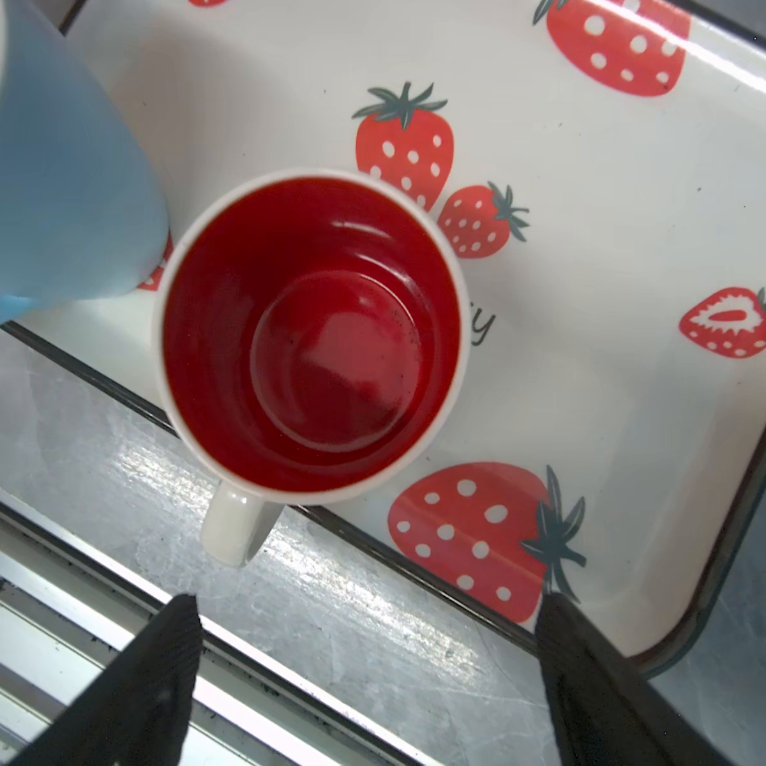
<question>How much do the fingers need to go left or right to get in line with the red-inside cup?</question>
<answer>2.4 centimetres left</answer>
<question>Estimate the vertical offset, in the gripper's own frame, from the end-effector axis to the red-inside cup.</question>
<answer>2.7 centimetres up</answer>
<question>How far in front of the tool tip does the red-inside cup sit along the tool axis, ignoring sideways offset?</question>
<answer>Approx. 11.7 centimetres</answer>
